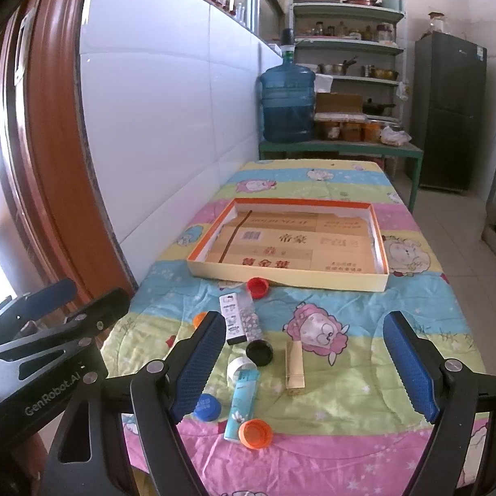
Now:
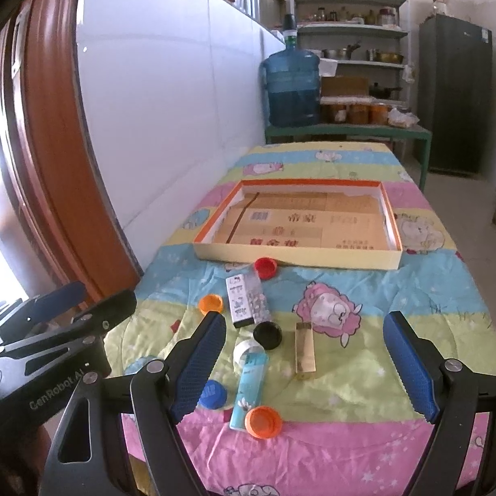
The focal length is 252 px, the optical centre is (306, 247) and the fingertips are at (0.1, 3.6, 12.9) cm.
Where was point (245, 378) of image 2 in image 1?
[238, 393]
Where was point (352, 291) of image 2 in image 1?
[339, 312]
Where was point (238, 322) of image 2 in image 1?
[232, 339]
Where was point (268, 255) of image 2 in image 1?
[260, 275]
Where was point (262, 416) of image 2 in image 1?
[254, 428]
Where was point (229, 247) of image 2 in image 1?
[221, 266]
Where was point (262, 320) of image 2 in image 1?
[254, 338]
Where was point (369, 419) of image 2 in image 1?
[354, 432]
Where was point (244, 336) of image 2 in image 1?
[237, 353]
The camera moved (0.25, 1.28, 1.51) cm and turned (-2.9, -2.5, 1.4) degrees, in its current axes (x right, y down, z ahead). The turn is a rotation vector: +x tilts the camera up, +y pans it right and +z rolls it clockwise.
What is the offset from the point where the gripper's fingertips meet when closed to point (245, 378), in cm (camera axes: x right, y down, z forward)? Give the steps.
Match in image 1: (238, 393)
Lens distortion: too large to triangulate
Depth ≈ 20.7 cm
Right of the camera ≈ -5.7 cm
Down from the camera ≈ 12.3 cm
From the fingertips = (right, down, depth) - fingertips = (-5.7, 12.3, 20.7) - (0.1, 3.6, 12.9) = (-5.8, 8.7, 7.8) cm
Would the fingertips close on that exact spot? no
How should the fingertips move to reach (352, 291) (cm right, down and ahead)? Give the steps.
Match in image 1: (339, 312)
Lens distortion: small
With the camera's turn undone = (339, 312) rotated by (2.9, 2.5, -1.4) degrees = (351, 298)
Shift in y = 298 - 291 = 7 px, too small to triangulate
Depth ≈ 30.3 cm
Right of the camera = (x - centre x) * depth / focal length = (352 - 306) * 30.3 / 252 = 5.5 cm
Down from the camera = (y - centre y) * depth / focal length = (291 - 247) * 30.3 / 252 = 5.3 cm
From the fingertips = (right, down, depth) - fingertips = (5.5, 5.3, 30.3) - (0.1, 3.6, 12.9) = (5.4, 1.7, 17.4) cm
Would the fingertips close on that exact spot? no
